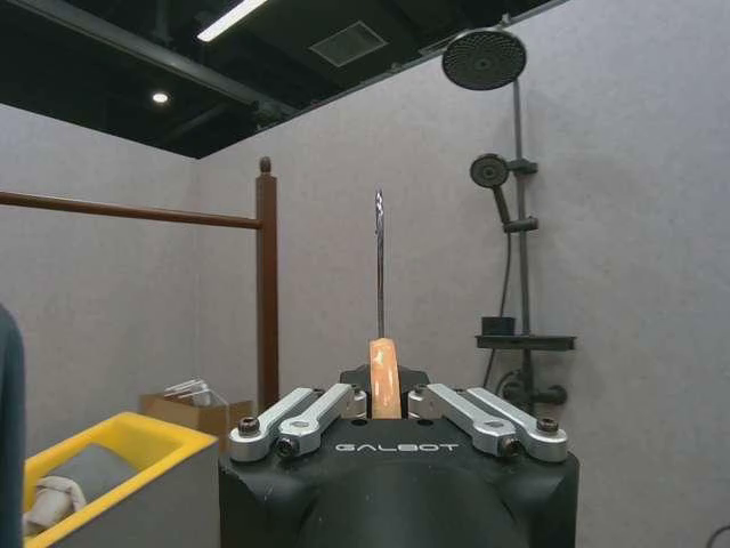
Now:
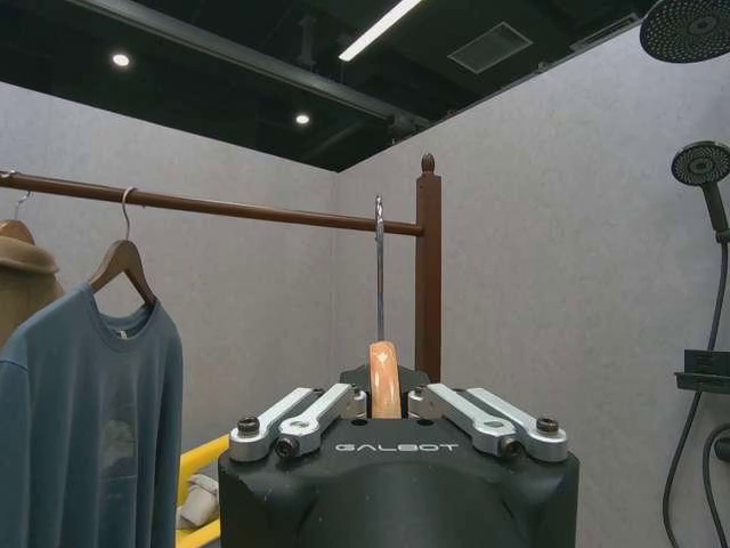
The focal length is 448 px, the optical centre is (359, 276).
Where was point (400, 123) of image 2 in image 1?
[265, 110]
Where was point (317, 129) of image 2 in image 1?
[176, 110]
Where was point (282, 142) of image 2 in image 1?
[135, 122]
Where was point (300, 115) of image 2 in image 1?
[157, 93]
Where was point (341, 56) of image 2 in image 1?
[200, 36]
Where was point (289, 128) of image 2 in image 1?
[144, 106]
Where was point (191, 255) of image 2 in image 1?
[29, 245]
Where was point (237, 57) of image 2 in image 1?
[78, 24]
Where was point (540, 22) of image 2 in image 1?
[392, 25]
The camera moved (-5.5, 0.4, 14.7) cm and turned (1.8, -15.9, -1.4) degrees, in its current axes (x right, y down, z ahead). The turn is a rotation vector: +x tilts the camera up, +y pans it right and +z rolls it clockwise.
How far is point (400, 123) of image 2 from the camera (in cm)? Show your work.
Same point in image 1: (265, 110)
Lens distortion: small
With the camera's turn undone = (265, 110) rotated by (-1.8, 15.9, 1.4) degrees = (395, 128)
Shift in x = 395 - 400 = -5 px, too small to triangulate
Depth by eye: about 490.8 cm
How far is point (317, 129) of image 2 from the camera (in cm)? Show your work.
Same point in image 1: (176, 110)
Lens distortion: small
With the camera's turn undone = (176, 110) rotated by (-1.8, 15.9, 1.4) degrees = (314, 134)
Shift in y = 134 - 129 = 5 px, too small to triangulate
Depth by eye: about 610.3 cm
